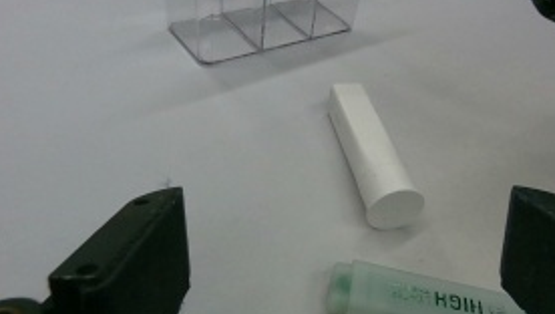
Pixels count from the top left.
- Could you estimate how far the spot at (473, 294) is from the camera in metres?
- Around 0.162 metres.
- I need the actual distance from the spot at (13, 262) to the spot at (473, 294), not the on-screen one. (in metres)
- Around 0.179 metres.
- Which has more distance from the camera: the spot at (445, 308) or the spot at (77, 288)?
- The spot at (445, 308).
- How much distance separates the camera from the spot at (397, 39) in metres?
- Around 0.336 metres.
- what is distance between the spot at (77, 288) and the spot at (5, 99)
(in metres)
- Around 0.221 metres.
